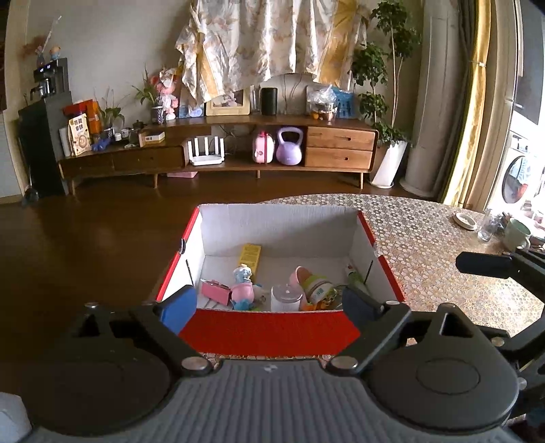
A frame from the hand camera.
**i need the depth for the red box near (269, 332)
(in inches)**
10.1 inches

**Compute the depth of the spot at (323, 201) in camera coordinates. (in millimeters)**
661 millimeters

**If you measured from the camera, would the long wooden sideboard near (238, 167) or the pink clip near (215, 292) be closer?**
the pink clip

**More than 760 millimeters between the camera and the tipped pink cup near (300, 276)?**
no

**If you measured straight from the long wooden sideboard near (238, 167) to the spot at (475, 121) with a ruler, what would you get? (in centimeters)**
175.2 centimeters

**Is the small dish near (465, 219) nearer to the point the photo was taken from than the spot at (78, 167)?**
yes

